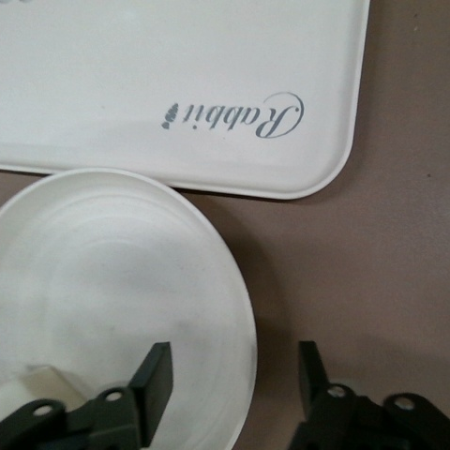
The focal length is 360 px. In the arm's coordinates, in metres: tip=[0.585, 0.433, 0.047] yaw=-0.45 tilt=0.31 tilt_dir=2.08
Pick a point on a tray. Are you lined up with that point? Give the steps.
Tray: pixel (219, 96)
Where the gripper would land: (243, 349)
Error right in the picture ≈ -0.019 m
Error up in the picture ≈ 0.138 m
Picture right, in the arm's axes = (cos(yaw), sin(yaw)) = (cos(-0.45), sin(-0.45)) = (0.900, -0.435)
Picture up, in the arm's axes = (-sin(yaw), cos(yaw)) = (0.435, 0.900)
Move = error right * picture right + error up * picture up = -0.019 * (0.900, -0.435) + 0.138 * (0.435, 0.900) = (0.043, 0.132) m
Goal = tip + move = (0.585, 0.433) + (0.043, 0.132) = (0.628, 0.565) m
Distance to move = sqrt(0.043^2 + 0.132^2) = 0.139 m
Lined up (within 0.02 m)? 0.139 >= 0.02, so no
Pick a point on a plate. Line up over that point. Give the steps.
Plate: pixel (98, 266)
Where the gripper would land: (243, 349)
Error right in the picture ≈ -0.088 m
Error up in the picture ≈ 0.040 m
Picture right, in the arm's axes = (cos(yaw), sin(yaw)) = (cos(-0.45), sin(-0.45)) = (0.900, -0.435)
Picture up, in the arm's axes = (-sin(yaw), cos(yaw)) = (0.435, 0.900)
Move = error right * picture right + error up * picture up = -0.088 * (0.900, -0.435) + 0.040 * (0.435, 0.900) = (-0.062, 0.074) m
Goal = tip + move = (0.585, 0.433) + (-0.062, 0.074) = (0.523, 0.507) m
Distance to move = sqrt((-0.062)^2 + 0.074^2) = 0.097 m
Lined up before moving (within 0.02 m)? 0.097 >= 0.02, so no
